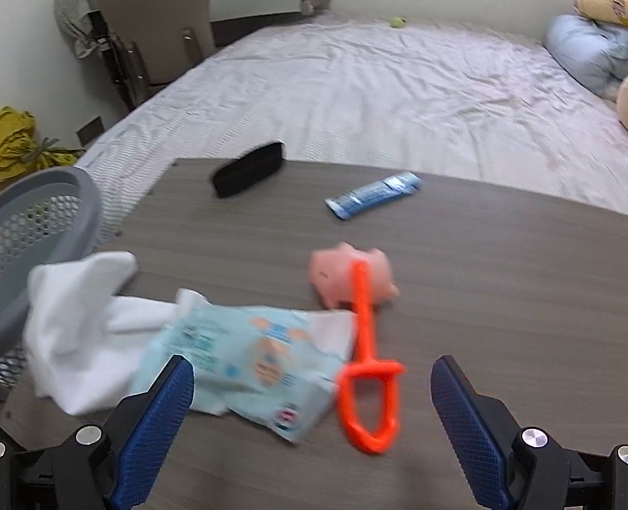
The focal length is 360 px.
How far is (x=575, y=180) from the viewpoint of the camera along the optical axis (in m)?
0.444

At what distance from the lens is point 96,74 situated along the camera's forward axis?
1342 millimetres

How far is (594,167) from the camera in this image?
0.476 meters

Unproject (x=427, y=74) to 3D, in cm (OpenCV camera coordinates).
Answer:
(26.6, -43.0, 75.0)

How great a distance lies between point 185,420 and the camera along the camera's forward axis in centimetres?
17.2

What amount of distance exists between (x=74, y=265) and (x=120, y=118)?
1.789m

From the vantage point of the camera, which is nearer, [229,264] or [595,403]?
[595,403]

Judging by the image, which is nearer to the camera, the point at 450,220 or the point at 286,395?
the point at 286,395

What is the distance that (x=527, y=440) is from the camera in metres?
0.065

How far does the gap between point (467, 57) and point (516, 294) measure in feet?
3.138

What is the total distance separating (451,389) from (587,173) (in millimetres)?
578

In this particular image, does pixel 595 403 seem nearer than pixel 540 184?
Yes

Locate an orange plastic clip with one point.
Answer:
(366, 375)

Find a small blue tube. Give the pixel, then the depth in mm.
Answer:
(372, 194), 280 mm

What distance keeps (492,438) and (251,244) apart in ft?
0.709

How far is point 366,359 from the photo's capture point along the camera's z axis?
0.553 ft

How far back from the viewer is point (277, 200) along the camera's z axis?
29.3 cm

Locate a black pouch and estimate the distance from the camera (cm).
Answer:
(249, 178), 30.2 cm

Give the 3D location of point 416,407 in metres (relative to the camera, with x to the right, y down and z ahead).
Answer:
(0.053, 0.077, 0.168)

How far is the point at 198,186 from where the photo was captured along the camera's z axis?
0.322 metres

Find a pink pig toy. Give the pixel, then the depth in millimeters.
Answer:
(332,274), 195 millimeters
